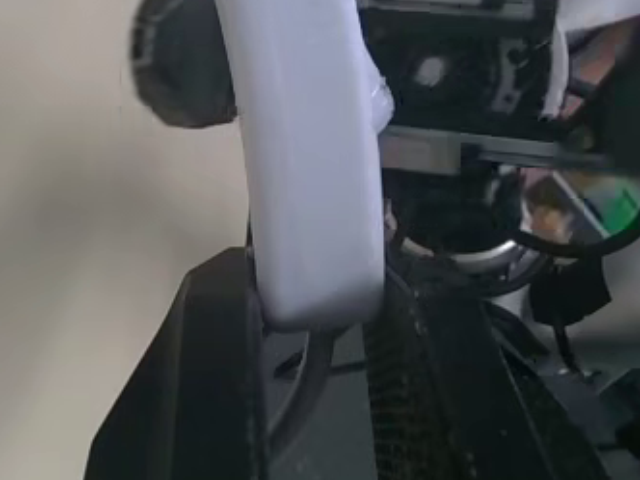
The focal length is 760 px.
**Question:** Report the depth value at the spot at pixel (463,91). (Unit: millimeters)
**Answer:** 170 millimeters.

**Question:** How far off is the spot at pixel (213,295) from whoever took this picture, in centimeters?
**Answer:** 7.7 centimeters.

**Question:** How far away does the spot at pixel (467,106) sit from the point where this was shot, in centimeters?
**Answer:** 16.9 centimeters.

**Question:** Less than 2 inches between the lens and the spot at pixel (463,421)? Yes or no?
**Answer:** No.

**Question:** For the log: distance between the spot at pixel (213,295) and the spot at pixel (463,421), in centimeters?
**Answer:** 2.7 centimeters.

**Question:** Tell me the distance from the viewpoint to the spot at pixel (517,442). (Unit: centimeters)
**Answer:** 6.6 centimeters.

